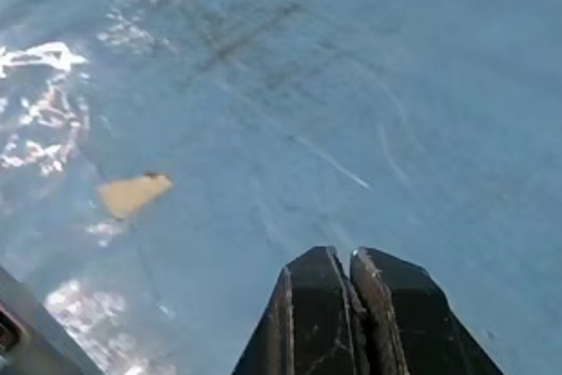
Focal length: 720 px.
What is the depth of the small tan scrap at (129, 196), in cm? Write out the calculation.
Actual size: about 2.8 cm
Edges: (104, 205), (171, 182)
Size in pixels = sqrt((171 - 104)^2 + (205 - 182)^2) = 71 px
Distance from the camera = focal length * actual size / size in pixels = 720 * 2.8 / 71 = 28.4 cm
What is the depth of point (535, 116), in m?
0.22
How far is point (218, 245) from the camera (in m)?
0.23
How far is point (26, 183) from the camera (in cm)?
30.3
